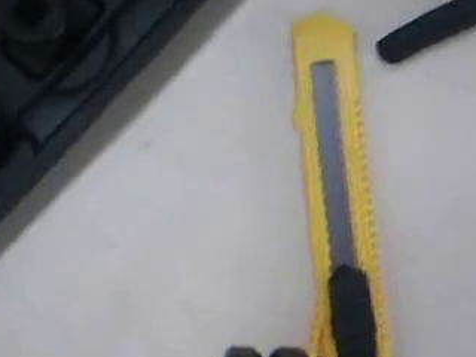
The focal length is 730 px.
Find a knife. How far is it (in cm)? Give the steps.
Location: (342, 204)
Opposite edges: (307, 221), (376, 217)
Apparent span = √((376 - 307)² + (221 - 217)²) = 69 px
Physical span ≈ 2.5 cm
Distance from the camera = focal length × physical span / apparent span = 730 × 2.5 / 69 = 26.4 cm
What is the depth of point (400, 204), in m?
0.278
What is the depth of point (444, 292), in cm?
27.7
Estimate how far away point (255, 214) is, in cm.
27.8
